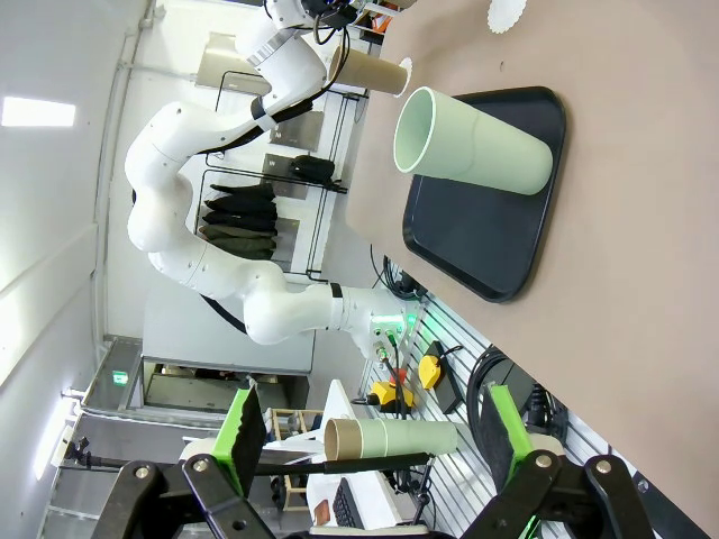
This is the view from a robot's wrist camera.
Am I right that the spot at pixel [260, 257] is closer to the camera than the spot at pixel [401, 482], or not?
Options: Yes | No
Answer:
No
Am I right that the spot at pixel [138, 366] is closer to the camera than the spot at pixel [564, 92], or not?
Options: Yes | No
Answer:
No
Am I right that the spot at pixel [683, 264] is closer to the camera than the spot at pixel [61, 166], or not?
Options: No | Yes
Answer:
Yes
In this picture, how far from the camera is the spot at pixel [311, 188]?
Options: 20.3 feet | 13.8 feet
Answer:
13.8 feet
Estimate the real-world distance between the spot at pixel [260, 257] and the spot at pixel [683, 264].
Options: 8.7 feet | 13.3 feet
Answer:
13.3 feet
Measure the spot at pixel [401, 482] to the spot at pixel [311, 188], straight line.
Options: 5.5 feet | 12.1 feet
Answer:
12.1 feet
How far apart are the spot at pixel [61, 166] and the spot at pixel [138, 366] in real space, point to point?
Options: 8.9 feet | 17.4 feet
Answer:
8.9 feet
